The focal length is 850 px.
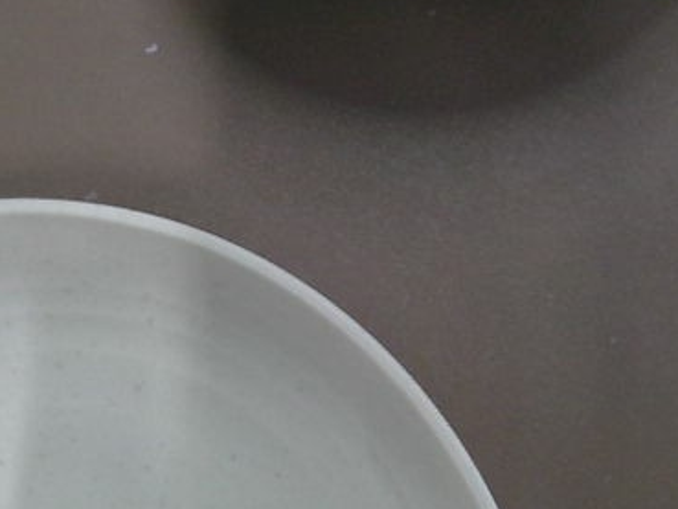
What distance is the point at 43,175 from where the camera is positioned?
192 mm

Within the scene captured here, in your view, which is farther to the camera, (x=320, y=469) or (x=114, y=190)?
(x=114, y=190)

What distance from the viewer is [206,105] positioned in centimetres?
19.3

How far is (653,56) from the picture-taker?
189 mm

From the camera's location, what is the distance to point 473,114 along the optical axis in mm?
189

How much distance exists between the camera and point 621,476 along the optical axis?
0.174 meters

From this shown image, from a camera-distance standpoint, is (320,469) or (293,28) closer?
(320,469)

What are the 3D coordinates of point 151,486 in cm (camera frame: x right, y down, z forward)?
(-3.9, 4.9, 17.5)

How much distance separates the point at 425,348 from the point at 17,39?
11.7 cm

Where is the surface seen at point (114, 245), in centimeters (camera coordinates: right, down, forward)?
(-4.5, -0.2, 16.8)

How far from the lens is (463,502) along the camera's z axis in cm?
15.5

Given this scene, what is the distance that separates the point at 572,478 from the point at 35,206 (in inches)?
4.79

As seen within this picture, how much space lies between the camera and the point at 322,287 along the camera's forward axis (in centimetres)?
18.5

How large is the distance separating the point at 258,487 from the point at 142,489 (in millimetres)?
25

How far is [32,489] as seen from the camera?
176mm

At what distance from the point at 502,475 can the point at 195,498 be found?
0.211ft

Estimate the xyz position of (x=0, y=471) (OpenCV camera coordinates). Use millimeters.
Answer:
(-72, 46, 177)

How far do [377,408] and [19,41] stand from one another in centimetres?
11.9

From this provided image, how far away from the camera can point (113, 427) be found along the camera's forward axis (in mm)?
177

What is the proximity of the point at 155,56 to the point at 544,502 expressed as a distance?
0.426 feet
